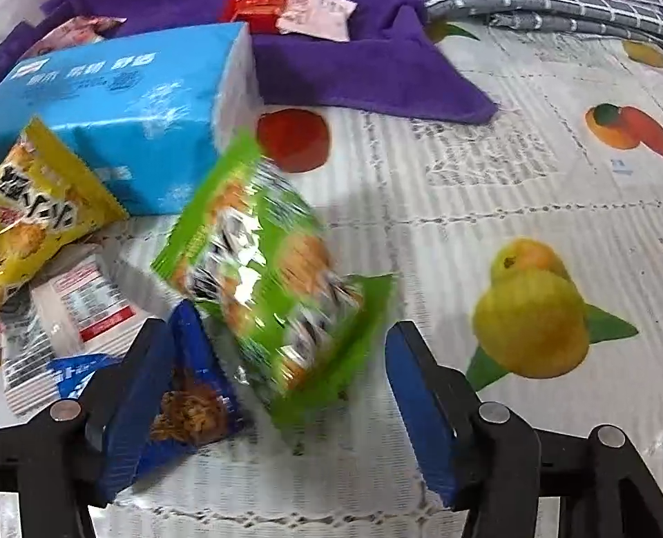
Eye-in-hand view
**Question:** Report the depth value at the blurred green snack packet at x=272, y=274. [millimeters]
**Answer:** 121 mm

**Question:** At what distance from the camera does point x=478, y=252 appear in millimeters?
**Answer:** 175 mm

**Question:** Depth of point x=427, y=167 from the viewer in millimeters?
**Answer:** 204 mm

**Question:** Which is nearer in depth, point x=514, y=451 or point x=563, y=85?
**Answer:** point x=514, y=451

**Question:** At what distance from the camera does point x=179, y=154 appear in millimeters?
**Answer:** 160 mm

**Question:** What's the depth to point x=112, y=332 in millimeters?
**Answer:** 139 mm

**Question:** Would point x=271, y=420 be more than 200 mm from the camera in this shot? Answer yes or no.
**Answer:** no

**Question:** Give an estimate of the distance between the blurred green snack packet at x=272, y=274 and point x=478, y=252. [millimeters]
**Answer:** 97 mm

